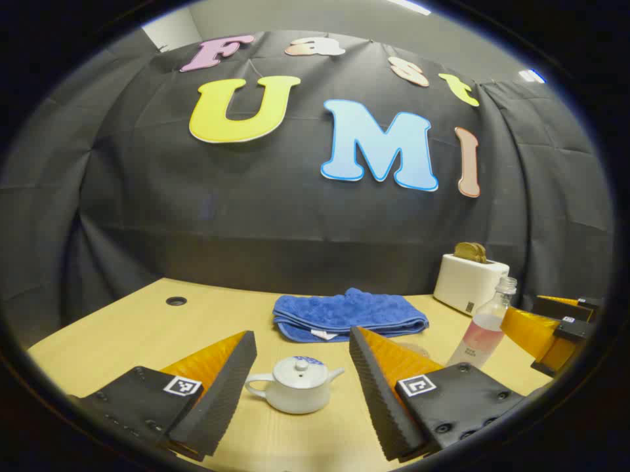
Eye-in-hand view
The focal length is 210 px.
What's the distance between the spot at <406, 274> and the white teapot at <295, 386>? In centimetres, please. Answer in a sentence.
The distance of the spot at <406, 274> from the white teapot at <295, 386> is about 53.2 centimeters.
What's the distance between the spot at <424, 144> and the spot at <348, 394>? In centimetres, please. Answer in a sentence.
The distance of the spot at <424, 144> from the spot at <348, 394> is about 73.8 centimeters.
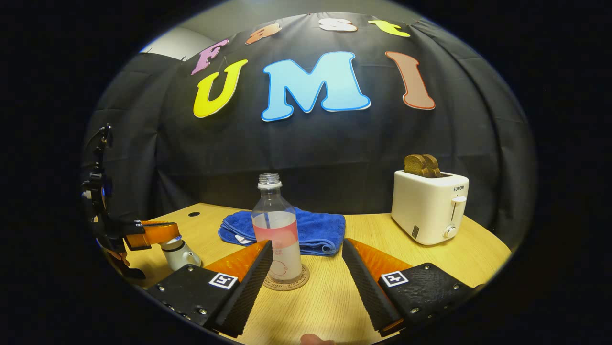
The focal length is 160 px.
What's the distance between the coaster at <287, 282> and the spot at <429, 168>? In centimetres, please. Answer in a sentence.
The distance of the coaster at <287, 282> from the spot at <429, 168> is about 35.5 centimeters.
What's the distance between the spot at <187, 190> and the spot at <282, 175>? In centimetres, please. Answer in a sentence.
The distance of the spot at <187, 190> from the spot at <282, 175> is about 56.6 centimeters.
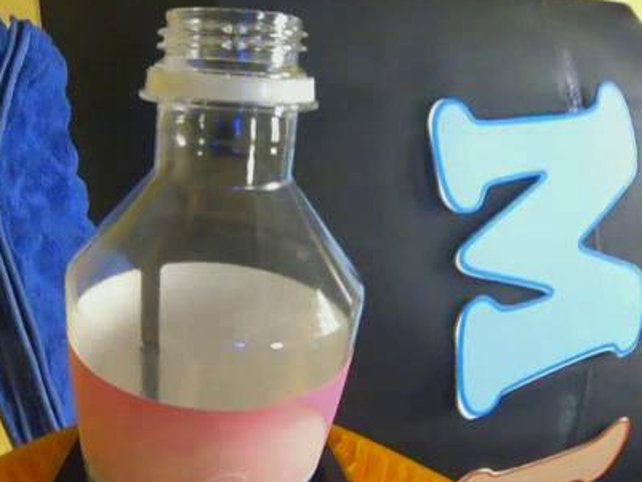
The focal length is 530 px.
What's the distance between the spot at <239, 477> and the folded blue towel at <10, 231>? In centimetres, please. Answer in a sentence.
The distance of the spot at <239, 477> from the folded blue towel at <10, 231> is about 19.2 centimeters.
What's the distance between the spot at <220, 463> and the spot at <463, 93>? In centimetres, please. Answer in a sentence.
The distance of the spot at <220, 463> from the spot at <463, 93> is about 44.5 centimeters.
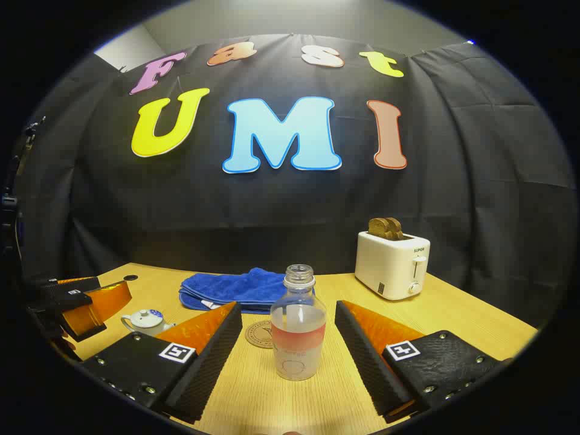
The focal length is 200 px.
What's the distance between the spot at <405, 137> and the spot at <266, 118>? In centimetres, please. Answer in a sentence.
The distance of the spot at <405, 137> from the spot at <266, 118> is about 47.2 centimeters.
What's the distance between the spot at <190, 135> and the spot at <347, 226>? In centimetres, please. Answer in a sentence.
The distance of the spot at <190, 135> from the spot at <347, 226> is about 59.2 centimeters.
